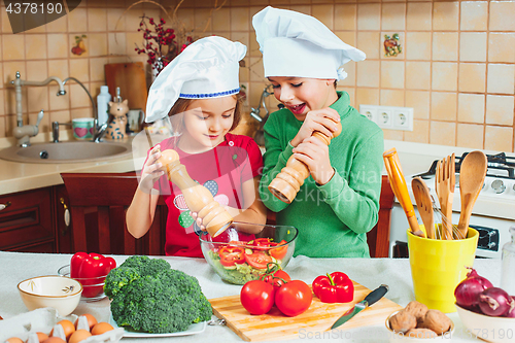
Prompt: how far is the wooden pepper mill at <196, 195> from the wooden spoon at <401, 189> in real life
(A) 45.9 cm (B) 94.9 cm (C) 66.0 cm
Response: A

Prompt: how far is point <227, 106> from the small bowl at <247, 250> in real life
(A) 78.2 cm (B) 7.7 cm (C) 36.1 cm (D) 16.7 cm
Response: C

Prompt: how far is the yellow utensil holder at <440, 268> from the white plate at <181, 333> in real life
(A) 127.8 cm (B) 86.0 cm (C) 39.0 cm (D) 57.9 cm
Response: D

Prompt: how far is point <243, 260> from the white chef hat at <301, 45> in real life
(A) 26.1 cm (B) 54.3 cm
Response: B

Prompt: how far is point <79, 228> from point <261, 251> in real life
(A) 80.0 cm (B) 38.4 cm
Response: A

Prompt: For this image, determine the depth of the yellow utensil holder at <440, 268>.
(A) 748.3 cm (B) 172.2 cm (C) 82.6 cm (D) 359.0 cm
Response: B

